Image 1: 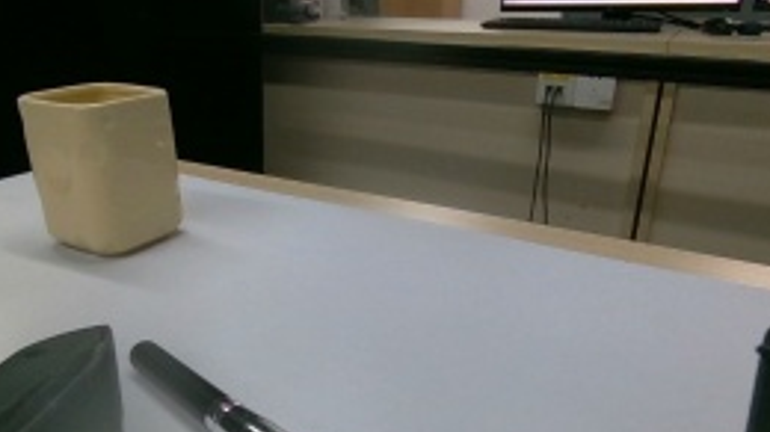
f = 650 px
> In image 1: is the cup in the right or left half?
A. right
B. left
B
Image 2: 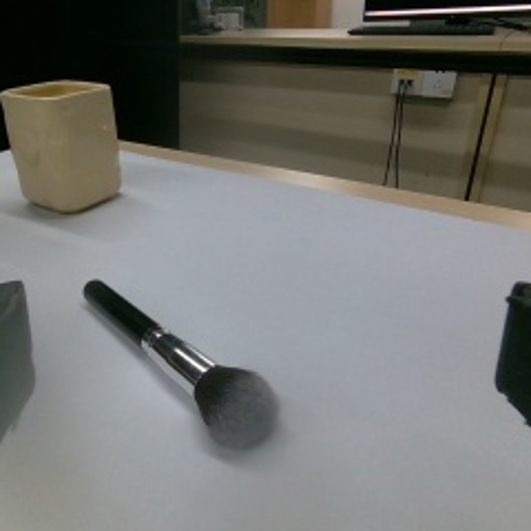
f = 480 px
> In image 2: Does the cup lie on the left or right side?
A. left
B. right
A
